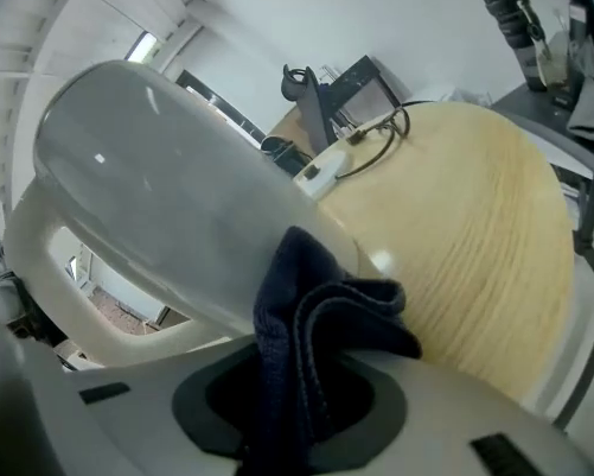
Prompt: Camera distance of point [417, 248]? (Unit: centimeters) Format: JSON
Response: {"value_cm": 10.4}

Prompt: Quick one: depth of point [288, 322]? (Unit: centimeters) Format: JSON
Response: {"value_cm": 8.0}

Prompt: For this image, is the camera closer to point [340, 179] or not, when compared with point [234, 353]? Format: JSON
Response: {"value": false}

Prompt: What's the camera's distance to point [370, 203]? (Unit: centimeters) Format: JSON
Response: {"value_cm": 17.6}

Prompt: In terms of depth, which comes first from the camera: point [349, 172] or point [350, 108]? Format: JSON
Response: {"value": "point [349, 172]"}

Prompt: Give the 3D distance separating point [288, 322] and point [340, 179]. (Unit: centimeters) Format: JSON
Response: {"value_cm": 24.1}

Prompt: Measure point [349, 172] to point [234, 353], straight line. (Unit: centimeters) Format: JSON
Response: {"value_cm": 25.2}

